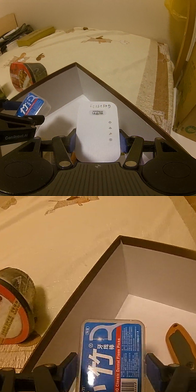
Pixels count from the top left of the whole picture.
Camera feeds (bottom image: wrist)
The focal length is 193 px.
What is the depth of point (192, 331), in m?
0.272
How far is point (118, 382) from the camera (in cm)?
13.6
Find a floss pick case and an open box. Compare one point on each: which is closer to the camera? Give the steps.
Floss pick case: at (114, 363), depth: about 14.2 cm
Open box: at (92, 280), depth: about 21.2 cm
Comparison: 14.2 < 21.2
Closer to the camera: floss pick case
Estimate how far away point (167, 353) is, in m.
0.261
